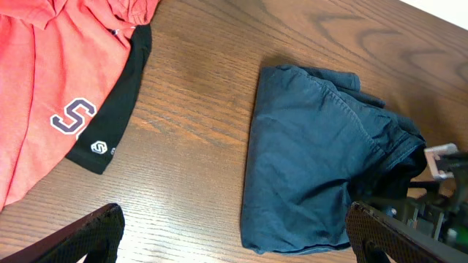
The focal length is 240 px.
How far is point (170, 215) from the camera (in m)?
0.338
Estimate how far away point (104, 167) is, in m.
0.315
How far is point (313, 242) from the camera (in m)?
0.377
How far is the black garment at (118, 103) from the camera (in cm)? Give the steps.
Real size ≈ 19.1 cm
Edge pixels: (84, 166), (151, 43)
Apparent size = √((151 - 84)² + (166 - 43)²) = 140 px
Depth = focal length × real size / apparent size = 240 × 19.1 / 140 = 32.7 cm
